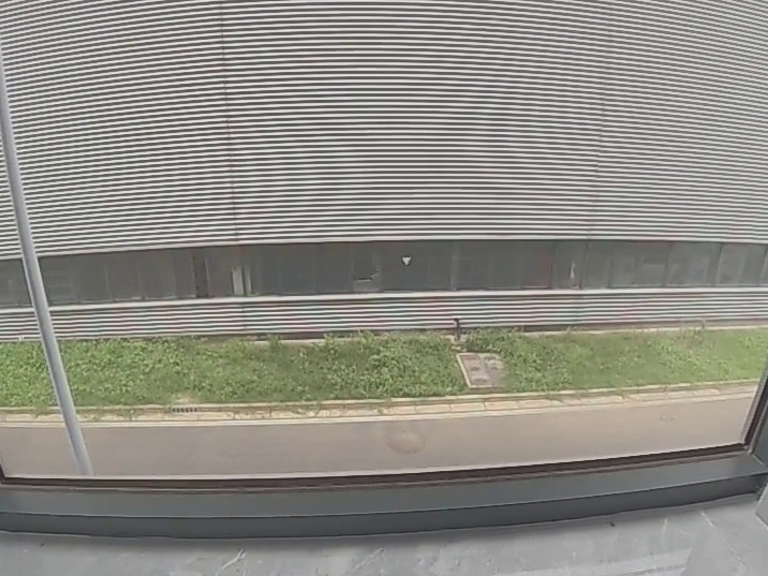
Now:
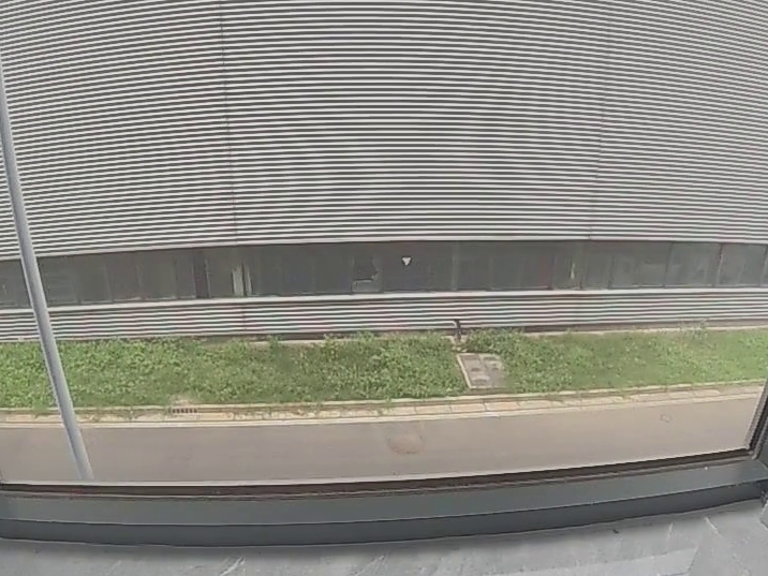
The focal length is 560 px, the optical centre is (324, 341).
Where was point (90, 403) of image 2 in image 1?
[91, 403]
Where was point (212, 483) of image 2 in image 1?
[214, 477]
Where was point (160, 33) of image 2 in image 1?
[162, 33]
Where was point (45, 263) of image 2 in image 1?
[46, 262]
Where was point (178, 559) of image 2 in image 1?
[180, 552]
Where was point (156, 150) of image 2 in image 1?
[158, 149]
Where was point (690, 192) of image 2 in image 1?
[687, 190]
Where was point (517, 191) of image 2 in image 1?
[515, 189]
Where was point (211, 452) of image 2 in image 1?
[213, 446]
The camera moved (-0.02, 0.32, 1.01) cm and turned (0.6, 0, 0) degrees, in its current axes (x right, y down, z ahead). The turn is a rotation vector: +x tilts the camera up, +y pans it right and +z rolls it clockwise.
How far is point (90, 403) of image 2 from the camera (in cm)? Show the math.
Same point in image 1: (91, 403)
Lens distortion: too large to triangulate
Estimated depth ~ 83.8 cm
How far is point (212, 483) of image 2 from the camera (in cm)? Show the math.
Same point in image 1: (214, 477)
Lens distortion: small
With the camera's turn undone = (214, 477) rotated by (-0.6, 0, 0) degrees = (214, 483)
Shift in x = 214 - 212 = 2 px, too small to triangulate
Estimated depth ~ 90.8 cm
